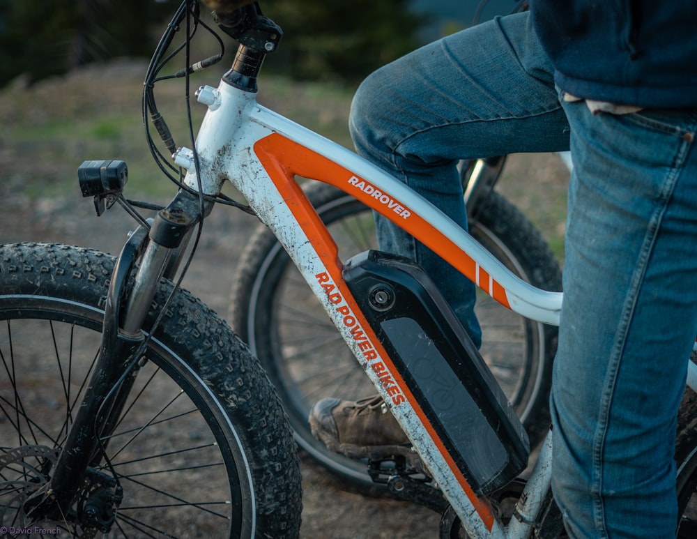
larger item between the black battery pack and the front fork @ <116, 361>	The front fork
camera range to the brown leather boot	1.67 m
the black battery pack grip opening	0.11 m
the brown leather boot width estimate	0.11 m
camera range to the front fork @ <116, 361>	1.48 m
